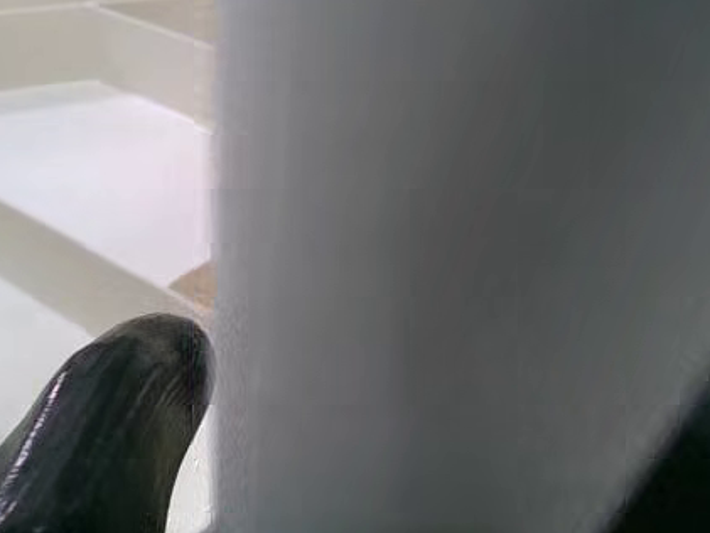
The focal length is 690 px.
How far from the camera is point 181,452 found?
0.07 metres

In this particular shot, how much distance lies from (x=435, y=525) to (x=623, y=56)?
1.56 inches

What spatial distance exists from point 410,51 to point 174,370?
0.04 meters

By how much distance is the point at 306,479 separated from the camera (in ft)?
0.21

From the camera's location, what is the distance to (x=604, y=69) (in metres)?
0.05

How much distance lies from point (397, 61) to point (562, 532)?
0.144 ft

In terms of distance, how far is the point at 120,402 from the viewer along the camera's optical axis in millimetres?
67

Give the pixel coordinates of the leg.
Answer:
(488, 203)

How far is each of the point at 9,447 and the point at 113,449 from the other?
0.034 feet

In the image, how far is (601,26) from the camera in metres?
0.04

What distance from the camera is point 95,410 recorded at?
0.07m

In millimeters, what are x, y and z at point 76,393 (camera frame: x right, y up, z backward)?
(-28, -13, -67)

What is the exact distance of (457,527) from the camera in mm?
60

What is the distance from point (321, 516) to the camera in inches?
2.47

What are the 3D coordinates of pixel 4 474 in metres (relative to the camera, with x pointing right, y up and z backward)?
(-0.032, -0.019, -0.060)
